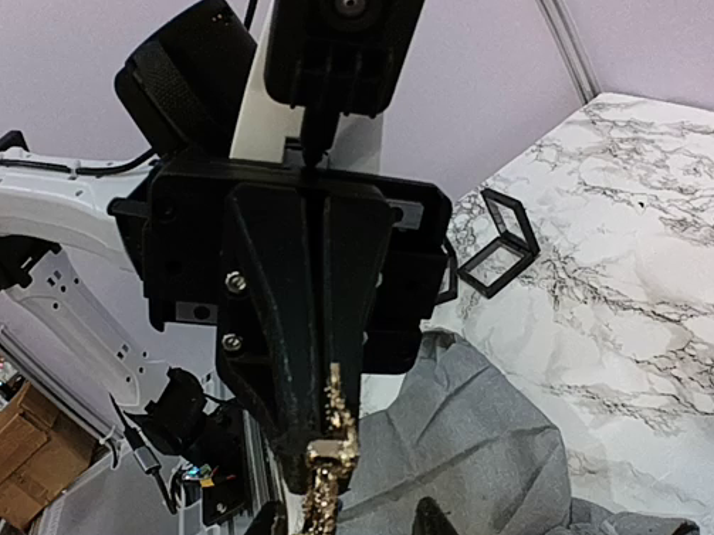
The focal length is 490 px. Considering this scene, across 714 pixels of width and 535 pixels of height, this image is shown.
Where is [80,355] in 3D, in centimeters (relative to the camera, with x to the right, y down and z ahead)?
(-27.8, 8.8, 42.7)

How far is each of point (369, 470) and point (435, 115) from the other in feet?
1.699

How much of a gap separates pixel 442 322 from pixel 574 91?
510 millimetres

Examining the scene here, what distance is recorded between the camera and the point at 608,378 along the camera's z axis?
352 millimetres

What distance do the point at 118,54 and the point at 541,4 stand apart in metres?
0.632

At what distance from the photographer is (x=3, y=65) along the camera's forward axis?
0.476 m

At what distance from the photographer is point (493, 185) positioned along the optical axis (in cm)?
68.4

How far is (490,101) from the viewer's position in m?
0.704

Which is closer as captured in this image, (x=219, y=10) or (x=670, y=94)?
(x=219, y=10)

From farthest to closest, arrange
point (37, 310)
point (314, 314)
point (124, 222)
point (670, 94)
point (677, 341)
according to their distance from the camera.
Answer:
point (670, 94)
point (37, 310)
point (677, 341)
point (124, 222)
point (314, 314)

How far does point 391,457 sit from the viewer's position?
34.7 cm

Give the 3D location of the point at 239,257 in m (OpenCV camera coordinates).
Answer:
(-0.030, -0.003, 0.123)

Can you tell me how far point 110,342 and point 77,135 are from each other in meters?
0.295

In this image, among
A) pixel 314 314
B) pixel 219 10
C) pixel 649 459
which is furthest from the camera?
pixel 649 459

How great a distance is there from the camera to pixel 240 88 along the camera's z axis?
198mm

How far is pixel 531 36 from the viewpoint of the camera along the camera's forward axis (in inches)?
26.95

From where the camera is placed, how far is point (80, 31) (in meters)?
0.496

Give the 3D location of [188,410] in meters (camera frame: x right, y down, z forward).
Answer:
(-0.188, 0.160, 0.504)

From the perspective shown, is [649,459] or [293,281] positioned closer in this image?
[293,281]

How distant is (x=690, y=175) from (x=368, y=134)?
47.8 cm

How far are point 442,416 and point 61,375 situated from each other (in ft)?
2.162

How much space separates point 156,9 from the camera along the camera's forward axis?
51.8 centimetres
